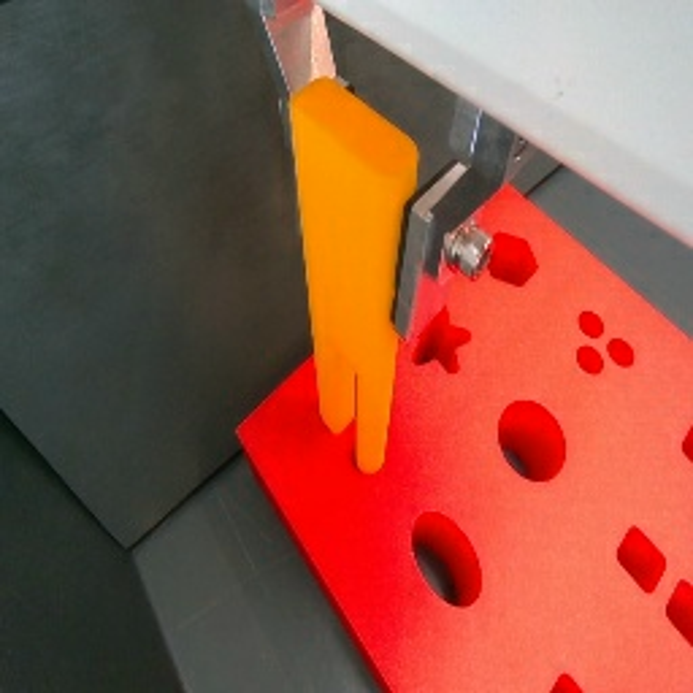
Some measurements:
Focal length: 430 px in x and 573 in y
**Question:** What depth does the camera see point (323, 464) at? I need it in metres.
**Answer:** 0.223 m.

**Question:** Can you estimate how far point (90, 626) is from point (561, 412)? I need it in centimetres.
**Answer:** 25.2 cm.

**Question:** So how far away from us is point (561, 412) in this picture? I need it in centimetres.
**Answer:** 23.3 cm.

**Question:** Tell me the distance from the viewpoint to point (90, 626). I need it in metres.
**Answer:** 0.195 m.

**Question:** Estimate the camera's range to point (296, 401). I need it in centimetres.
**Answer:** 23.8 cm.

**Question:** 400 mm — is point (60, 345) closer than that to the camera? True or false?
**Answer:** True.

